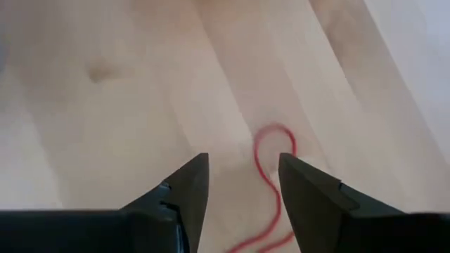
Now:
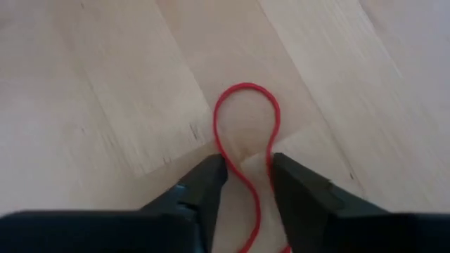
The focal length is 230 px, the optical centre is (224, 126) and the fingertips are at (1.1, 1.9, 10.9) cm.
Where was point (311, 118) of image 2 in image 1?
[313, 149]
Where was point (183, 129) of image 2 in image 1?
[236, 151]
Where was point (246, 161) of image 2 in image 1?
[273, 174]
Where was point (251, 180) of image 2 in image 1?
[275, 186]
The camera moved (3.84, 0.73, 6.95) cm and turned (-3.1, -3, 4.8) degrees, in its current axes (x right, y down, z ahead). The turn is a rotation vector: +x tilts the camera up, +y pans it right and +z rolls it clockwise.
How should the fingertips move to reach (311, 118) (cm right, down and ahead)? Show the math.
Match in image 1: (313, 149)
Lens distortion: small
Without the rotation = (313, 149) rotated by (3.1, 3, -4.8) degrees = (328, 129)
Parallax in x = 328 - 311 = 17 px
Pixels from centre = 328 - 224 = 104 px
Depth = (focal length × move right - pixels from centre × move ahead) / parallax = (230 × 3.84 - 104 × 6.95) / 17 = (883.2 - 722.8) / 17 = 160.4 / 17 = 9.4 cm
Right of the camera = (x - centre x) × depth / focal length = (311 - 224) × 9.4 / 230 = 3.6 cm
Down from the camera = (y - centre y) × depth / focal length = (118 - 126) × 9.4 / 230 = -0.3 cm
From the fingertips = (right, down, depth) - fingertips = (3.6, -0.3, 9.4) - (1.1, 1.9, 10.9) = (2.5, -2.2, -1.5) cm
Between the fingers? no
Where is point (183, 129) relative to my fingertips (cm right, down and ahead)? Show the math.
Match in image 1: (236, 151)
Lens distortion: small
Without the rotation = (236, 151) rotated by (3.1, 3, -4.8) degrees = (250, 137)
Parallax in x = 250 - 183 = 67 px
Pixels from centre = 250 - 224 = 26 px
Depth = (focal length × move right - pixels from centre × move ahead) / parallax = (230 × 3.84 - 26 × 6.95) / 67 = (883.2 - 180.7) / 67 = 702.5 / 67 = 10.5 cm
Right of the camera = (x - centre x) × depth / focal length = (183 - 224) × 10.5 / 230 = -1.9 cm
Down from the camera = (y - centre y) × depth / focal length = (129 - 126) × 10.5 / 230 = 0.1 cm
From the fingertips = (right, down, depth) - fingertips = (-1.9, 0.1, 10.5) - (1.1, 1.9, 10.9) = (-3.0, -1.8, -0.4) cm
Between the fingers? maybe
